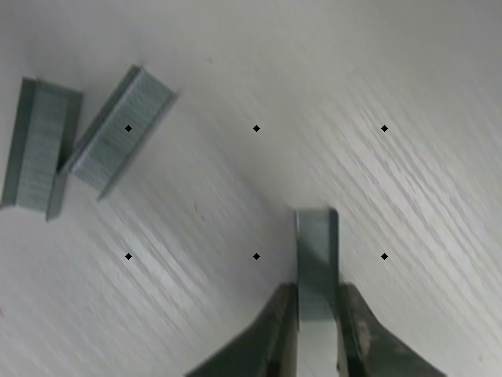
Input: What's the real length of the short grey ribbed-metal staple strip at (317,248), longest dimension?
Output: around 35 millimetres
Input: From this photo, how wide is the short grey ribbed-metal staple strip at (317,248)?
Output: around 12 millimetres
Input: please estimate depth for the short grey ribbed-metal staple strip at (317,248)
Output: around 149 millimetres
